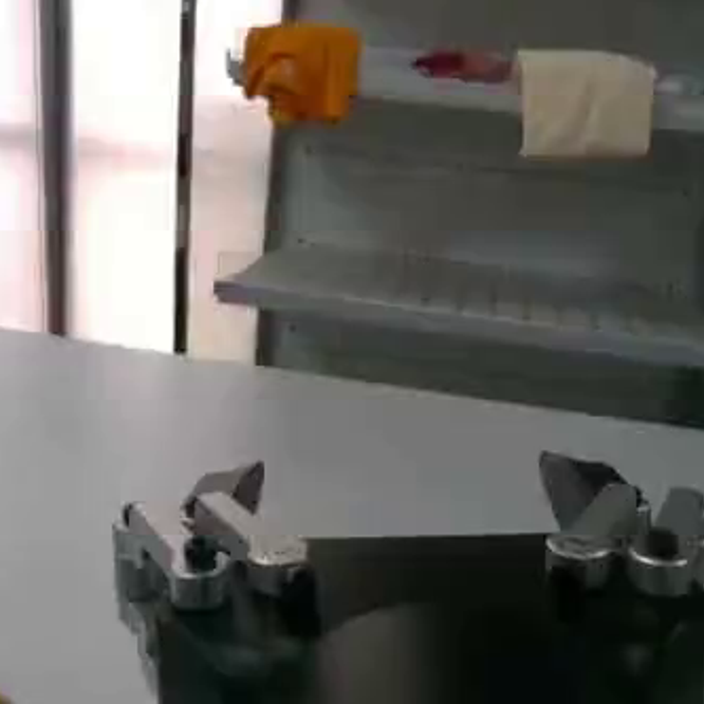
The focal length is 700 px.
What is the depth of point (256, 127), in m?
1.714
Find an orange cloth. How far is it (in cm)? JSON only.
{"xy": [301, 68], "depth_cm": 108.3}
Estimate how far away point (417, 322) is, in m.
1.160
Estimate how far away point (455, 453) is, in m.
0.516
